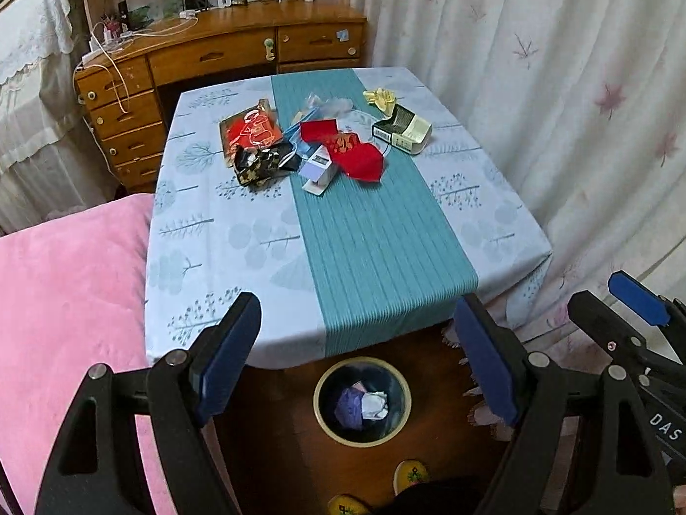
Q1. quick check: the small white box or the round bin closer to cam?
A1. The small white box

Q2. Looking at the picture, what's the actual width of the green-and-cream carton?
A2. 3.9 in

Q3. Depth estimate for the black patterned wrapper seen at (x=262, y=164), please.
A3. 17.7 in

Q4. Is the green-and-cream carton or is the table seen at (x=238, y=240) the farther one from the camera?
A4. The green-and-cream carton

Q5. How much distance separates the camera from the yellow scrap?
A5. 24.6 in

